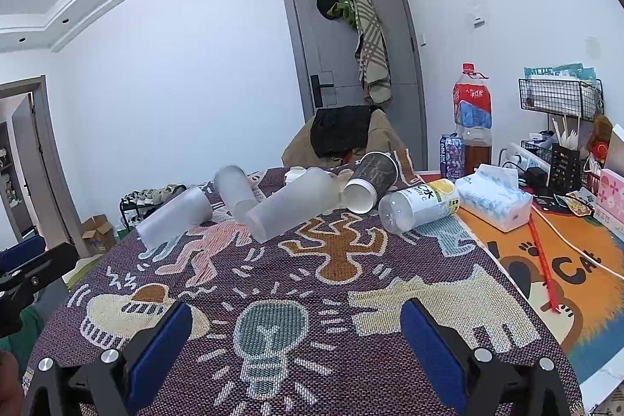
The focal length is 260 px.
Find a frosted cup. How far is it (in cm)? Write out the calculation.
Position in the image: (310, 195)
Opposite edges: (248, 228), (335, 180)
Span in pixels = √((335 − 248)² + (228 − 180)²) = 99 px
Real span ≈ 17.0 cm
Depth = focal length × real span ÷ span in pixels = 260 × 17.0 ÷ 99 = 44.6 cm
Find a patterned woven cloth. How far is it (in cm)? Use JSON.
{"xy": [296, 381], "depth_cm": 19.7}
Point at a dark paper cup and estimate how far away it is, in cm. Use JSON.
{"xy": [377, 173], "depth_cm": 46.3}
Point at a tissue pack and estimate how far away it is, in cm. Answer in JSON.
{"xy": [491, 195], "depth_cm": 34.6}
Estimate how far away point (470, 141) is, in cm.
49.9
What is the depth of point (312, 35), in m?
1.474
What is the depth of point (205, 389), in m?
0.195
